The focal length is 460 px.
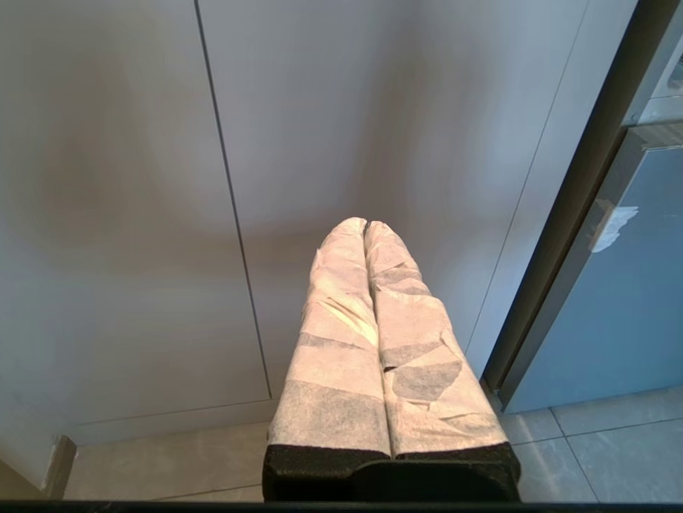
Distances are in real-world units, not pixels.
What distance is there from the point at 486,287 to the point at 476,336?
0.524 feet

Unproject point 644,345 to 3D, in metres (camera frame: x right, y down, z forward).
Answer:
(0.637, 0.188, 0.988)

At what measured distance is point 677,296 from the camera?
867 mm

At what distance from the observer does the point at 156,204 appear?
1.971 ft

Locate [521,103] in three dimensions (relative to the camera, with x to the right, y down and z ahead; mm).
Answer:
(235, -201, 617)

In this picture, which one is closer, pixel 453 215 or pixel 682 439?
pixel 453 215

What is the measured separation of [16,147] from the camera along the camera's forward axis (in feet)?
1.660

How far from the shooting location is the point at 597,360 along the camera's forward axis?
1.000 metres

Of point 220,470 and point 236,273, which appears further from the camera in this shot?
point 220,470

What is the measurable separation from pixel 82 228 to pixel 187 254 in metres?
0.143

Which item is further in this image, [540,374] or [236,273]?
[540,374]

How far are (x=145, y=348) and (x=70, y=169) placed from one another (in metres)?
0.372

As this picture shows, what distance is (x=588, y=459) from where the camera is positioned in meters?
1.068

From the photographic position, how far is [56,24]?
1.430 feet

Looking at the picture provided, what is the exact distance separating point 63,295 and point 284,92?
17.68 inches

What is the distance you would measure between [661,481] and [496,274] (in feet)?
2.150

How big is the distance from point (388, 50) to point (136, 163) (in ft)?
1.077

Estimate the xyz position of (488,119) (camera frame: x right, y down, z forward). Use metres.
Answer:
(0.194, -0.182, 0.623)

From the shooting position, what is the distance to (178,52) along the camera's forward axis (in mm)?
480

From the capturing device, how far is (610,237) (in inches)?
28.15

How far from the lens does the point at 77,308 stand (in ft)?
2.276
